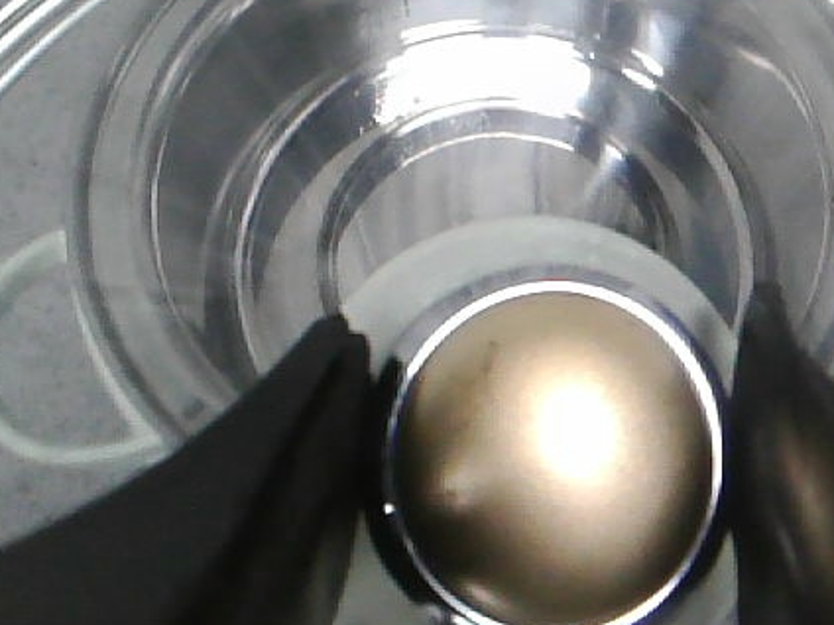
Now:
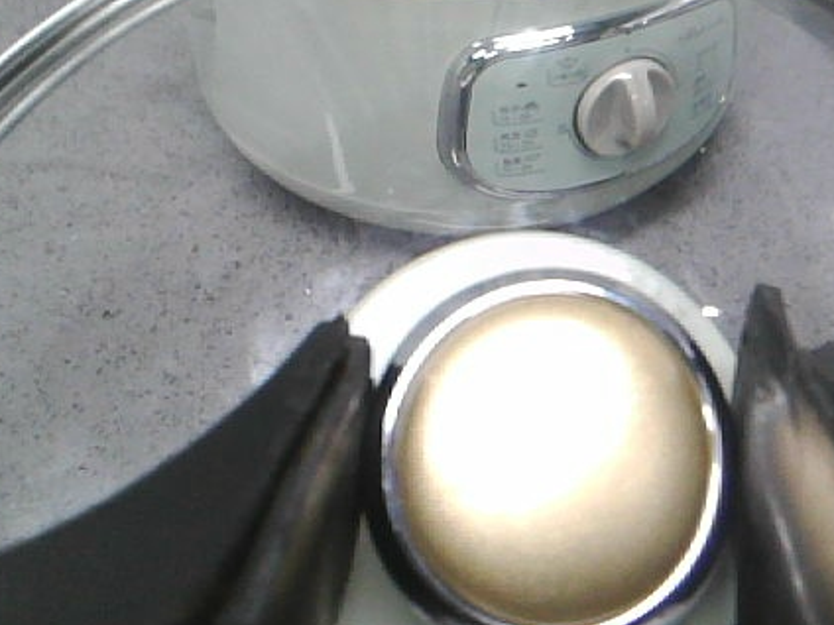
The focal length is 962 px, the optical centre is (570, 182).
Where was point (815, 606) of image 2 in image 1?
on the gripper
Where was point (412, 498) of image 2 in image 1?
moved
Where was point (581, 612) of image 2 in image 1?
moved
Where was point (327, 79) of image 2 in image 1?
hidden
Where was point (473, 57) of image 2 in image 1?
hidden
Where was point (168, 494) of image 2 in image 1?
on the gripper
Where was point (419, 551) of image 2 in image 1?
moved
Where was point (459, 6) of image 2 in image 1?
hidden
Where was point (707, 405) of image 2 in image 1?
moved
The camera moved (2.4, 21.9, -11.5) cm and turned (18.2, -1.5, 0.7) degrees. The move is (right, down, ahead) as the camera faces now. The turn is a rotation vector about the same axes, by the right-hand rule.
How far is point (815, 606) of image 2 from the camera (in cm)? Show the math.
Match in image 1: it moves with the camera, so can't triangulate
Depth by eye: about 8.9 cm
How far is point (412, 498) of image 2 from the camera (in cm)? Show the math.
Match in image 1: it moved, so can't triangulate
Depth by eye: about 10.4 cm
